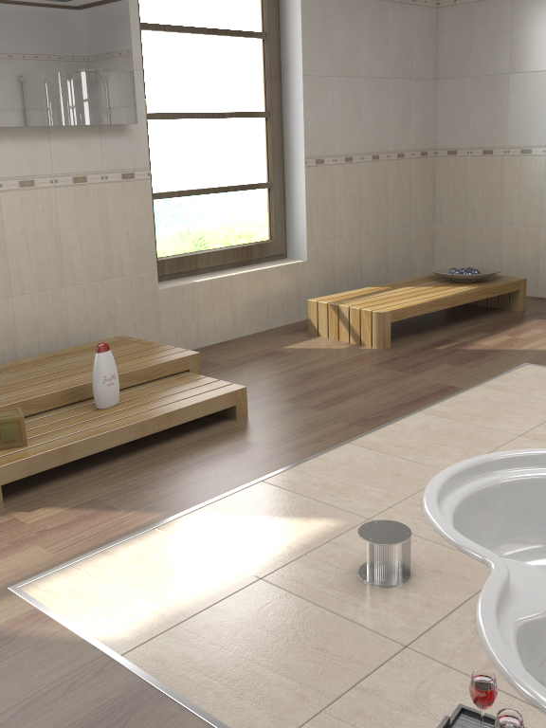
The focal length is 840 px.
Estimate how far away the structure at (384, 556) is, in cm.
237.9
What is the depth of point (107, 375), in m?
3.485
